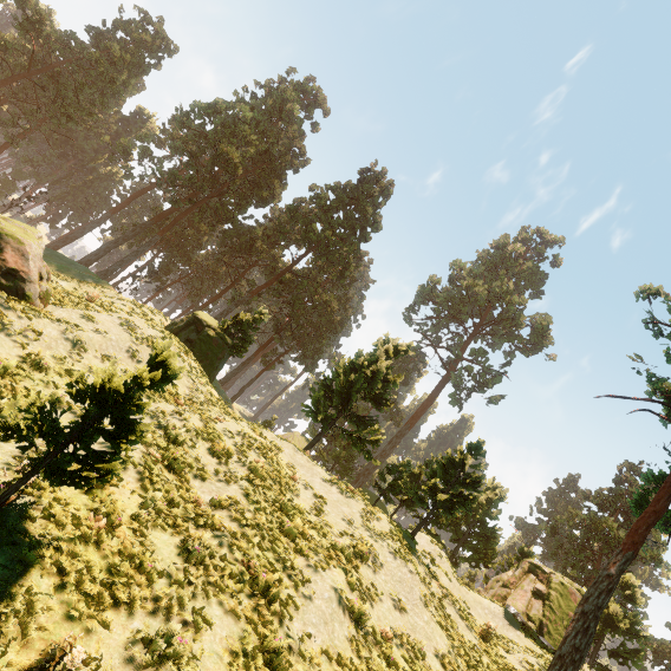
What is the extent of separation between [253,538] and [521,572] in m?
20.8

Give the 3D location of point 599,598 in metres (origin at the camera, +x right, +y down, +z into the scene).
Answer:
(8.10, 8.05, 11.55)

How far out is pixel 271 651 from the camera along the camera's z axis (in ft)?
23.2

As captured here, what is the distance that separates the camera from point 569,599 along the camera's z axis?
21.3 metres

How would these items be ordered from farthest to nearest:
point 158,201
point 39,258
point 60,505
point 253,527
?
point 158,201
point 39,258
point 253,527
point 60,505

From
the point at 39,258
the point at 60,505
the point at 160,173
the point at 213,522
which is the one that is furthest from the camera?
the point at 160,173

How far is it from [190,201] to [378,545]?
129 feet

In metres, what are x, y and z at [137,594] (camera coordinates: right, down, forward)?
(-3.34, 4.37, 6.47)

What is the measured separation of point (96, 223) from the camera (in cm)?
5288

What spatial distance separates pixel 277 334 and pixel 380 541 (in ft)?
115

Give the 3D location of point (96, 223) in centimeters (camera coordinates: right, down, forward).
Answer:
(-3324, -1559, 5288)

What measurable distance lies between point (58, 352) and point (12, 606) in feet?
31.7

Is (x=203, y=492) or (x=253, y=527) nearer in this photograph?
(x=253, y=527)

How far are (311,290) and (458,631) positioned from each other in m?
36.6

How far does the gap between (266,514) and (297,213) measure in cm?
3502

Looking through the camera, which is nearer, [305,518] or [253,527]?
[253,527]

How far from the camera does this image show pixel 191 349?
79.5 feet

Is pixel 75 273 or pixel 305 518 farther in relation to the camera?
pixel 75 273

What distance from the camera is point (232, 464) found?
1326 centimetres

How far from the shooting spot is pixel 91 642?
18.0 ft

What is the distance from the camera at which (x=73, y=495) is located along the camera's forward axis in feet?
25.1

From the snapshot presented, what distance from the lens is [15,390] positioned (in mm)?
9916

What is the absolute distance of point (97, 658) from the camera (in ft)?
17.6
